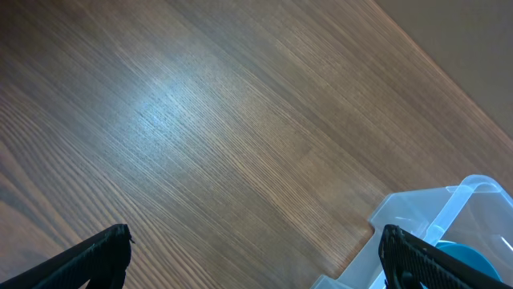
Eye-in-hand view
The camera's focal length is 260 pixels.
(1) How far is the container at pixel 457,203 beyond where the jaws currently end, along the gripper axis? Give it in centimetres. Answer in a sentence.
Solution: Looking down the gripper's axis, the fingertips are behind the container at pixel 457,203 by 13.7 cm.
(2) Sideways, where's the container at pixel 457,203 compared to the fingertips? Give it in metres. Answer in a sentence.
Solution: The lateral offset of the container at pixel 457,203 from the gripper fingertips is 0.202 m right.
